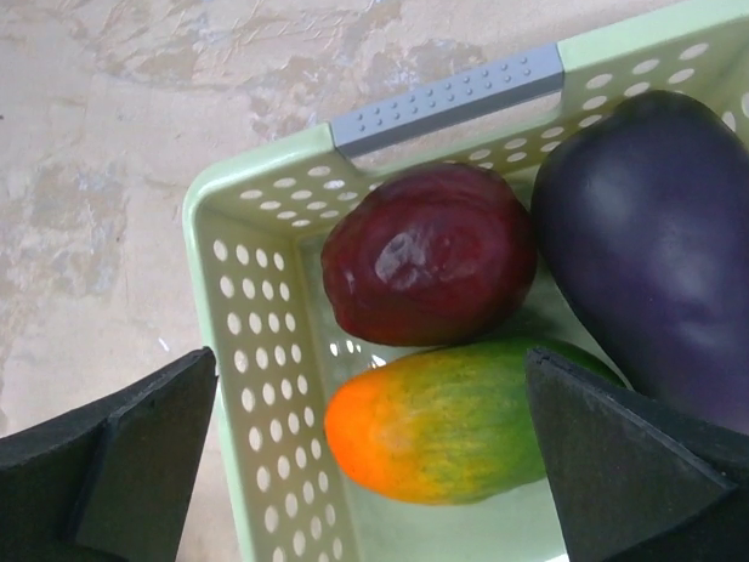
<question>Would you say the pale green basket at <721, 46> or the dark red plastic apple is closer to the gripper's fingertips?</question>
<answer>The dark red plastic apple.</answer>
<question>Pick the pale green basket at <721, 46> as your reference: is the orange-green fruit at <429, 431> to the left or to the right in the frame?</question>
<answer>Left.</answer>
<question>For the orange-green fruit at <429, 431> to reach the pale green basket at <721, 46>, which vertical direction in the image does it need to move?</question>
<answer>Up.</answer>
